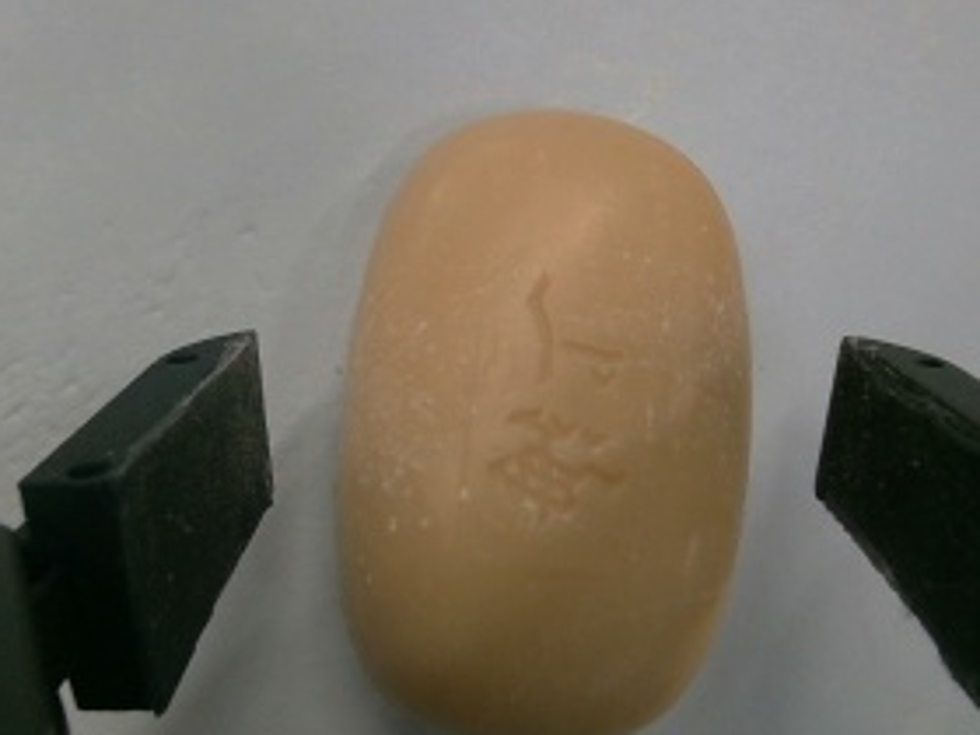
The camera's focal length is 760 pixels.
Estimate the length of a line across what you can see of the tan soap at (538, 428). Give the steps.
Real size ≈ 4.9 cm
Edge pixels: (344, 428), (747, 428)
Size in pixels = 747 − 344 = 403 px
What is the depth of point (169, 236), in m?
0.124
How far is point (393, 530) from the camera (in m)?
0.087
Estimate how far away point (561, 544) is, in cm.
8.2
